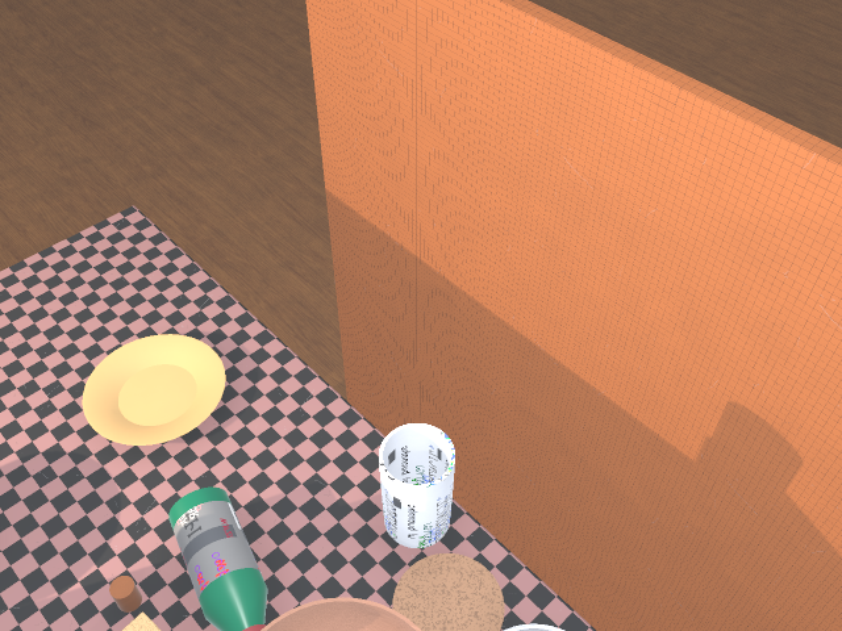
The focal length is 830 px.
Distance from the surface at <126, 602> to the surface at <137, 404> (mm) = 215
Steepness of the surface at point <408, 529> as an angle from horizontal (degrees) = 89
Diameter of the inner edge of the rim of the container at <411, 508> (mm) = 56
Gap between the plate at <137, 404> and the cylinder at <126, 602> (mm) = 135
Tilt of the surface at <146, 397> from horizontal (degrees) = 0
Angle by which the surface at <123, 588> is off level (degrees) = 1
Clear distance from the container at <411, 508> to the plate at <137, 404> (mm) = 196
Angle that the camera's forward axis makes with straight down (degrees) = 42
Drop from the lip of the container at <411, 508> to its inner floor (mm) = 102
